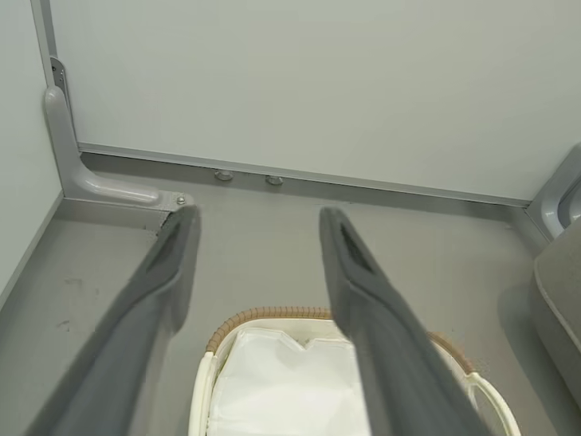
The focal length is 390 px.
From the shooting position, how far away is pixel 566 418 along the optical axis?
60.2 cm

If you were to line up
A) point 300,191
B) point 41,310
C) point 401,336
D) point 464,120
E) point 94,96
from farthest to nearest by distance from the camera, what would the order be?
point 300,191
point 464,120
point 94,96
point 41,310
point 401,336

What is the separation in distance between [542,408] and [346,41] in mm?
622

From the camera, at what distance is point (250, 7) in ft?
1.785

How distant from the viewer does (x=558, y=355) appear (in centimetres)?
60.0

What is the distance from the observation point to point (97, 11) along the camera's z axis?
52.2 centimetres

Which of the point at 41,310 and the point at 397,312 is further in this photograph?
the point at 41,310

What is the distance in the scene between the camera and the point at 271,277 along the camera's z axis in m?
0.662

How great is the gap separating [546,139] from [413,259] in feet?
1.098

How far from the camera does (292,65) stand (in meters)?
0.613

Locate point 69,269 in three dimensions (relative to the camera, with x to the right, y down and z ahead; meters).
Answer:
(-0.346, 0.081, 0.582)

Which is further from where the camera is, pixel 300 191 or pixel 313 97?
pixel 300 191

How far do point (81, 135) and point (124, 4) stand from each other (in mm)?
254

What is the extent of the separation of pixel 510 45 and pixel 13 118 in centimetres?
72.0

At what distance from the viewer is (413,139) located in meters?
0.734

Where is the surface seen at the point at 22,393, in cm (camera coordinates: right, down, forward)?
(-32.7, 21.7, 44.7)

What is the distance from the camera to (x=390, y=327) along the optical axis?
0.250 feet

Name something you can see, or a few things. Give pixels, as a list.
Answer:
- basket (215, 370)
